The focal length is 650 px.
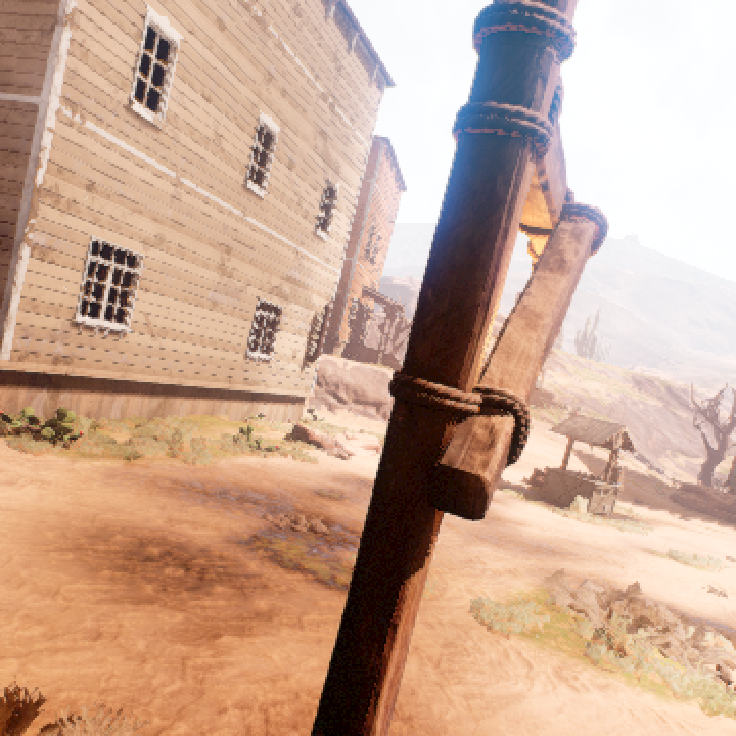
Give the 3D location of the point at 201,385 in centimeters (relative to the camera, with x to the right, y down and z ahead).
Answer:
(-394, 48, 1533)

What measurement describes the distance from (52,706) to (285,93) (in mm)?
15317

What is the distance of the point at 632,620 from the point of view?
6.72 meters

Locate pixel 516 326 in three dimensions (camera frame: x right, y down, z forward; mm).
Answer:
(415, -108, 1874)

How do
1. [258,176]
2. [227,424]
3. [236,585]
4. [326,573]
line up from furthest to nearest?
1. [258,176]
2. [227,424]
3. [326,573]
4. [236,585]

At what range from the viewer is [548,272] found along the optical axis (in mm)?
2120

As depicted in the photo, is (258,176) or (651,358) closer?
(258,176)

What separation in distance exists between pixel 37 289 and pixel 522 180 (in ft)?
35.4

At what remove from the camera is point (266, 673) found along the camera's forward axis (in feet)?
14.7

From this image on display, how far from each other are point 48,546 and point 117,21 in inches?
357

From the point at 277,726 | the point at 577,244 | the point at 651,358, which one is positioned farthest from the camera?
the point at 651,358

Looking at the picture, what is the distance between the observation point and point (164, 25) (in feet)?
39.7

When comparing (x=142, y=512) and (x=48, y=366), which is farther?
(x=48, y=366)

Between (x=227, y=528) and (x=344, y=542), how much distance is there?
5.14 feet

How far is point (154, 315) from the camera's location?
44.1 feet

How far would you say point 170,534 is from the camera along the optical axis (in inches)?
275

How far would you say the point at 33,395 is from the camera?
36.4 ft

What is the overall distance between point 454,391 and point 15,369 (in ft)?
34.8

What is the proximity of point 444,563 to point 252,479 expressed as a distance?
3849 millimetres

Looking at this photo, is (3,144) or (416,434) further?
(3,144)

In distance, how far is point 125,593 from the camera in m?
5.23

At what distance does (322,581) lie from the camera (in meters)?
6.68

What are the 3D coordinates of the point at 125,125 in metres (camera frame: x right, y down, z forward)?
(-4.24, -4.16, 11.74)
